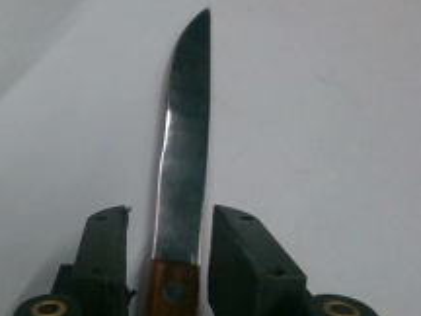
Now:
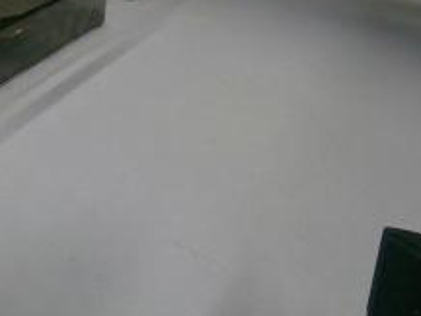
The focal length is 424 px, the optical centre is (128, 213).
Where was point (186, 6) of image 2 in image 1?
out of view
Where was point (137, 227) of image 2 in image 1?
[277, 63]
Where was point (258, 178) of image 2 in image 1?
[400, 7]
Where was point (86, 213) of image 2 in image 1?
[219, 50]
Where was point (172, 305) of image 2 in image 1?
[329, 141]
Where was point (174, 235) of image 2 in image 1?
[318, 70]
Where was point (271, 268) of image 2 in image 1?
out of view
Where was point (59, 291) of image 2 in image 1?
[210, 130]
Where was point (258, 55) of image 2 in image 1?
out of view
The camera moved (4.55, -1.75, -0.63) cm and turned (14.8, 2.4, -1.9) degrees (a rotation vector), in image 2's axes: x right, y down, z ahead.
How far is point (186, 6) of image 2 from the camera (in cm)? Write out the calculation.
Same point in image 1: out of view, so can't triangulate
Estimated depth ≈ 32.2 cm
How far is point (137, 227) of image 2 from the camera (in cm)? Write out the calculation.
Same point in image 1: (277, 63)
Lens distortion: small
With the camera's turn undone = (277, 63) rotated by (-14.8, -2.4, 1.9) degrees = (253, 184)
Shift in x = 253 - 137 = 116 px
Pixels from centre = 253 - 128 = 125 px
Depth = (focal length × move right - pixels from centre × move ahead) / shift = (424 × 4.55 - 125 × (-0.63)) / 116 = (1929.2 - (-78.75)) / 116 = 2007.95 / 116 = 17.3 cm
